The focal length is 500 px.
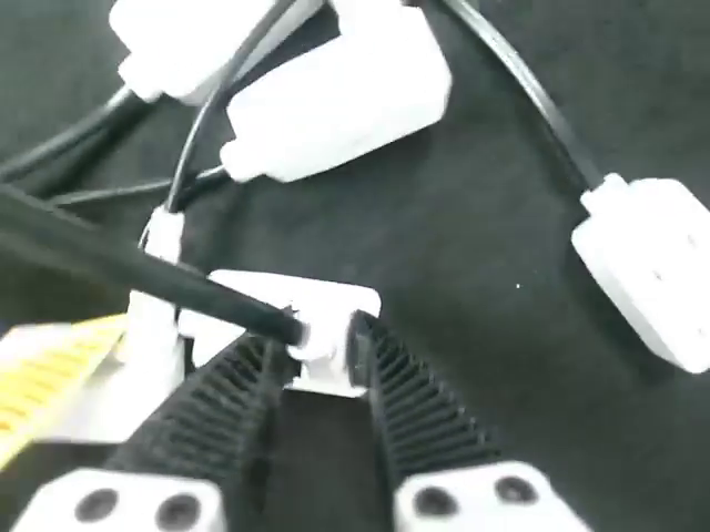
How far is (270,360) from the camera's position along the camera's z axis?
0.110 meters

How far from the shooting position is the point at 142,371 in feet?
0.478

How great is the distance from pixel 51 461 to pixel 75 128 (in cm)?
10.9

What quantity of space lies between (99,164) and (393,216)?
9.0 centimetres

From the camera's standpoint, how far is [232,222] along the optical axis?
0.154 metres

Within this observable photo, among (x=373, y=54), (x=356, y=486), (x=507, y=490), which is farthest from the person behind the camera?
(x=356, y=486)

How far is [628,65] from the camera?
14.4 centimetres

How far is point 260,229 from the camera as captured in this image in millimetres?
154

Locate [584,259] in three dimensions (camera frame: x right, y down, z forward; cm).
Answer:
(7.0, 0.0, 15.0)

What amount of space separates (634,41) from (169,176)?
0.140m

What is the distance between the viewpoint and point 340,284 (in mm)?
155

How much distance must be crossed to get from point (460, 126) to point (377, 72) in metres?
0.038

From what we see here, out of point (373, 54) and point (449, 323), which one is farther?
point (449, 323)

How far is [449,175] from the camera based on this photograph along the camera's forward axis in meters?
0.150

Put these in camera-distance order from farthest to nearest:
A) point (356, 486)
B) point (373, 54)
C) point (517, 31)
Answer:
1. point (356, 486)
2. point (517, 31)
3. point (373, 54)

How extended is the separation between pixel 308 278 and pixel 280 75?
0.061 meters

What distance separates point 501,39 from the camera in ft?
0.458

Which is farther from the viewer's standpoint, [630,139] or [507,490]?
[630,139]

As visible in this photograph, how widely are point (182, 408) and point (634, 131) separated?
0.463 feet

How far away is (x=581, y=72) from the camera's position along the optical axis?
0.474 ft

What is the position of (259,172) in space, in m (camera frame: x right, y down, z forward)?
(-0.024, -0.023, 0.136)

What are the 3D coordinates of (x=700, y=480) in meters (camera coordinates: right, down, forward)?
(0.116, 0.073, 0.165)

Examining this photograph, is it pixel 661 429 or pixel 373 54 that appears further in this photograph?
pixel 661 429
